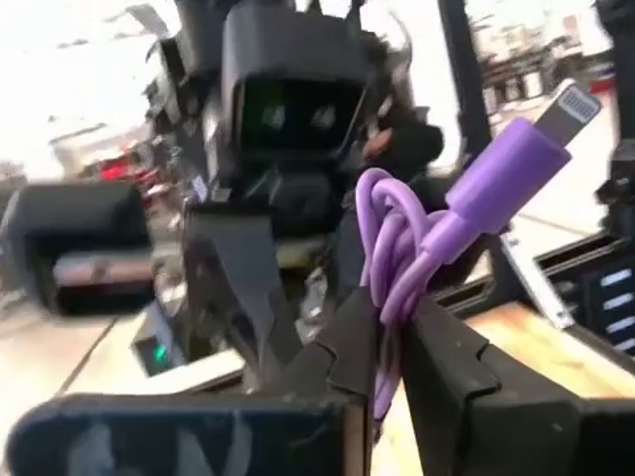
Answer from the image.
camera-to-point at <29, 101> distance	4.39 m
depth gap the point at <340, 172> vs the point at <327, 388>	0.12 m
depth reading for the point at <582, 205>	3.04 m
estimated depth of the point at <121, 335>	3.60 m
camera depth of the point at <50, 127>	4.47 m
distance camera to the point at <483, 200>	0.08 m
